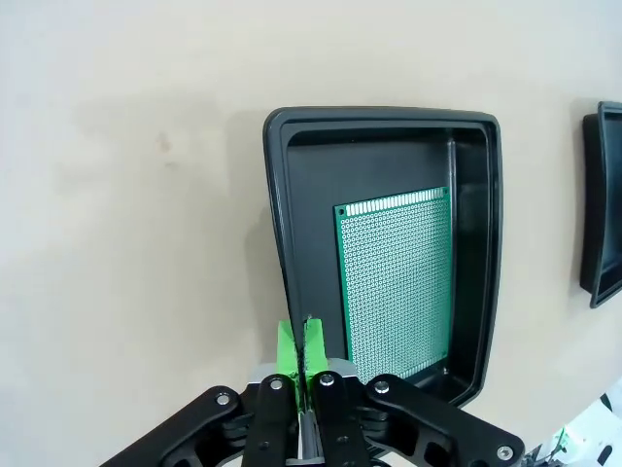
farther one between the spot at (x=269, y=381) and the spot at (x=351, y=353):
The spot at (x=351, y=353).
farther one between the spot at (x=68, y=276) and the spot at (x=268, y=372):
The spot at (x=68, y=276).
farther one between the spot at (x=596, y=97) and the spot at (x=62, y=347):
The spot at (x=596, y=97).
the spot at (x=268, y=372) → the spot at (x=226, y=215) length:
9.1 cm.
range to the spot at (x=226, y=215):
17.9 cm.
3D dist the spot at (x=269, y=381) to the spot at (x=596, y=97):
35.7 cm.
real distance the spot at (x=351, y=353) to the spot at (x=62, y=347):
17.3 cm.
